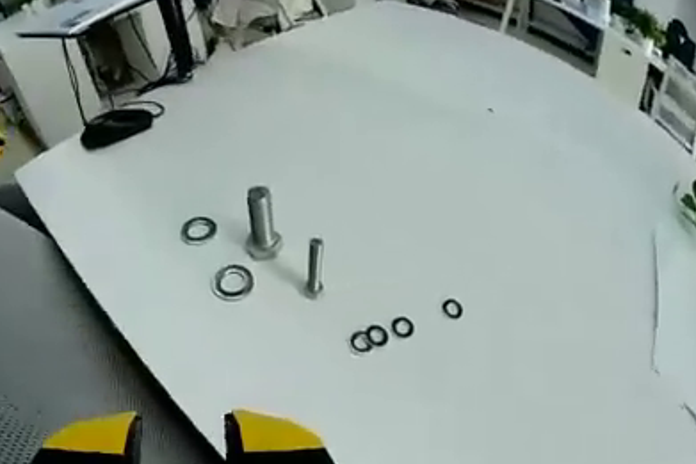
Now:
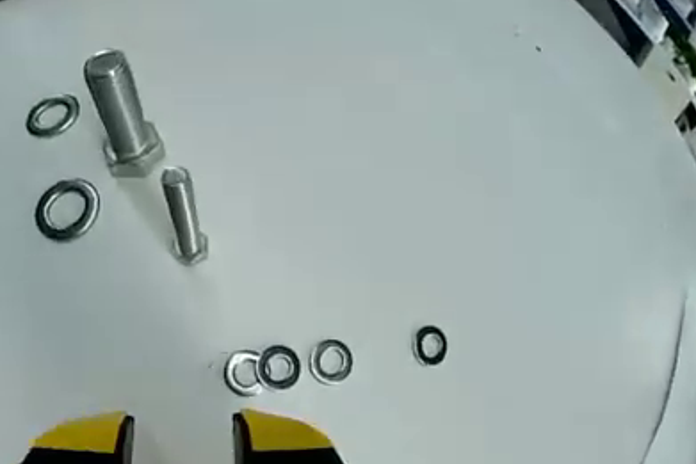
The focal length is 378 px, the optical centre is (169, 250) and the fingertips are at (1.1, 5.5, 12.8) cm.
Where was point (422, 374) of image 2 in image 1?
[453, 324]
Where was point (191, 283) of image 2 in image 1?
[319, 306]
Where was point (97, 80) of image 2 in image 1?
[251, 203]
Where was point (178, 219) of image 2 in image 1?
[313, 269]
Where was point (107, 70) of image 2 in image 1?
[258, 197]
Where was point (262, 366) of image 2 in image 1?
[368, 337]
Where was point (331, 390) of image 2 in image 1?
[404, 344]
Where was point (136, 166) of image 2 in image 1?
[270, 251]
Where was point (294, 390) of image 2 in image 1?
[386, 346]
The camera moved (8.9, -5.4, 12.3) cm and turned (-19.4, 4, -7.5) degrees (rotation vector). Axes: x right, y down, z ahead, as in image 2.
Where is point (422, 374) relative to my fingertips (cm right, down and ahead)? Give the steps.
In image 1: (453, 324)
Lens distortion: too large to triangulate
Depth by eye ≈ 13.6 cm
Right of the camera ≈ 11.5 cm
Down from the camera ≈ 5.6 cm
Offset = (right, down, depth) - fingertips = (11.5, 5.6, 13.6) - (1.1, 5.5, 12.8) = (10.4, 0.1, 0.8) cm
Between the fingers? no
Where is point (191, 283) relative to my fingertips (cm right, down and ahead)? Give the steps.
In image 1: (319, 306)
Lens distortion: too large to triangulate
Depth by eye ≈ 16.9 cm
Right of the camera = (x - centre x) × depth / focal length = (191 - 169) × 16.9 / 378 = 1.0 cm
Down from the camera = (y - centre y) × depth / focal length = (283 - 250) × 16.9 / 378 = 1.5 cm
Offset = (right, down, depth) - fingertips = (1.0, 1.5, 16.9) - (1.1, 5.5, 12.8) = (-0.1, -4.0, 4.1) cm
Between the fingers? no
